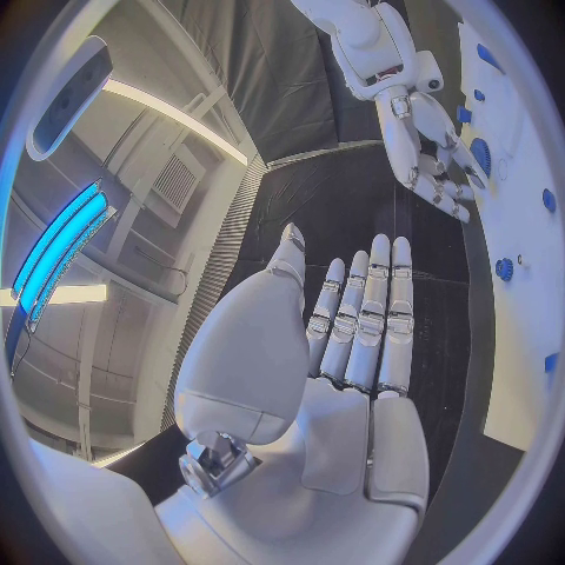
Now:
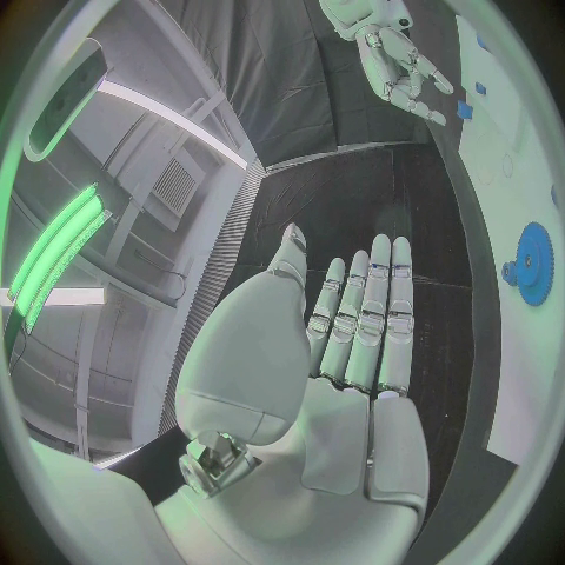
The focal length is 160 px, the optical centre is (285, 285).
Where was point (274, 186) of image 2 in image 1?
[275, 182]
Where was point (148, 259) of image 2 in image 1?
[149, 256]
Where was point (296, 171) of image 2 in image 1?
[296, 167]
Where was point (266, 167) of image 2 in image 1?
[267, 163]
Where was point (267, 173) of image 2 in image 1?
[268, 169]
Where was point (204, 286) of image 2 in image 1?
[204, 282]
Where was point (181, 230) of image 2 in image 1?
[182, 226]
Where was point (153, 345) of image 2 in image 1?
[155, 341]
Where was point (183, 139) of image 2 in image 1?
[183, 135]
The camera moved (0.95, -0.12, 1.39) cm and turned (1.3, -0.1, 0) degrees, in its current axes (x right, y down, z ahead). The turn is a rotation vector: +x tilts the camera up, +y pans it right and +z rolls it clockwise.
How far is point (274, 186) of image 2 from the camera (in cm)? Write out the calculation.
In image 1: (275, 182)
Lens distortion: too large to triangulate
Estimated depth ≈ 123.9 cm
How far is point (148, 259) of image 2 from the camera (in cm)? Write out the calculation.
In image 1: (149, 256)
Lens distortion: too large to triangulate
Estimated depth ≈ 152.7 cm
